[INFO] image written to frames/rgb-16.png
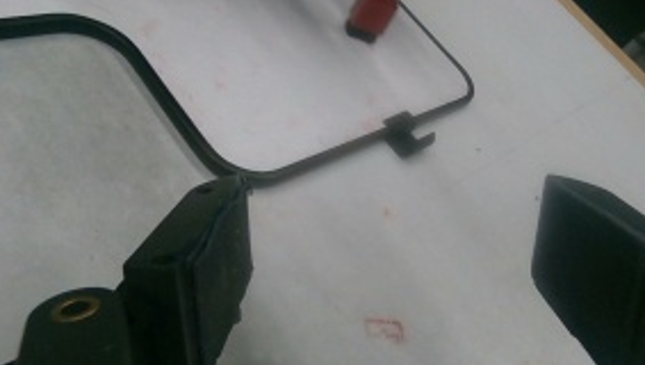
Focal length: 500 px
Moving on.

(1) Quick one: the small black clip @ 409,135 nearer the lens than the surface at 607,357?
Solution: No.
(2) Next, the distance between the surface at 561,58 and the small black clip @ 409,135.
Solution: 7.8 inches.
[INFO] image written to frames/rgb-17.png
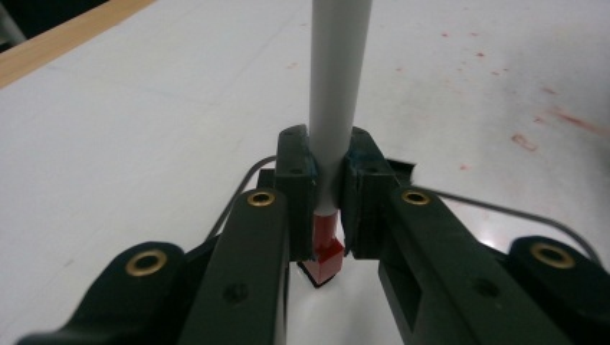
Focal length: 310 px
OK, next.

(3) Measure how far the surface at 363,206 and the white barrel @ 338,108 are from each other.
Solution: 1.0 inches.
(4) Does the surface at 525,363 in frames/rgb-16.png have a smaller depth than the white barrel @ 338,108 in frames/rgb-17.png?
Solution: No.
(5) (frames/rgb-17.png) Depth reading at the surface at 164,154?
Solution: 7.1 inches.
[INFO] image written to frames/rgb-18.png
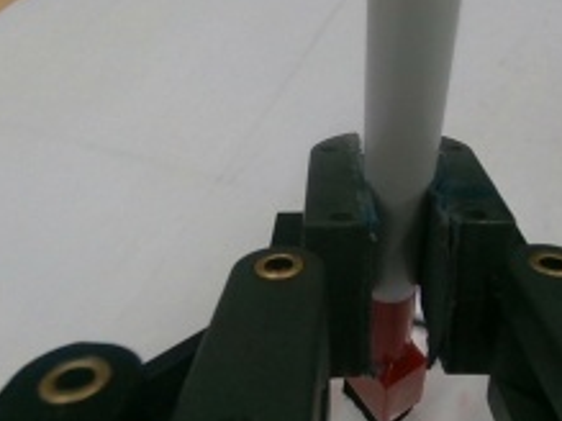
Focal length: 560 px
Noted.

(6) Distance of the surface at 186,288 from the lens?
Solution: 6.4 inches.
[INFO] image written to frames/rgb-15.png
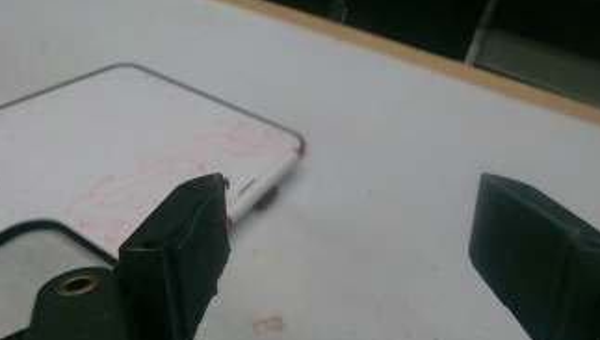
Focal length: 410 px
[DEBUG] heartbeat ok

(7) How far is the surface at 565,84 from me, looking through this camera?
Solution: 57.2 inches.
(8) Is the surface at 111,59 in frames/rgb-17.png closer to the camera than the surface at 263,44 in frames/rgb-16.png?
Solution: No.
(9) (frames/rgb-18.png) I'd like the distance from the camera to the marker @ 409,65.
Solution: 2.9 inches.
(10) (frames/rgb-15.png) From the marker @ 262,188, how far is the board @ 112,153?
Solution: 4.1 inches.
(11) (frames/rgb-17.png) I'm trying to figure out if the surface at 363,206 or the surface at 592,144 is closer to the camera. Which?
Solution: The surface at 363,206.
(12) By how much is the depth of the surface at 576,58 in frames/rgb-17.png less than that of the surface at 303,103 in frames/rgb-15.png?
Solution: 4.4 inches.
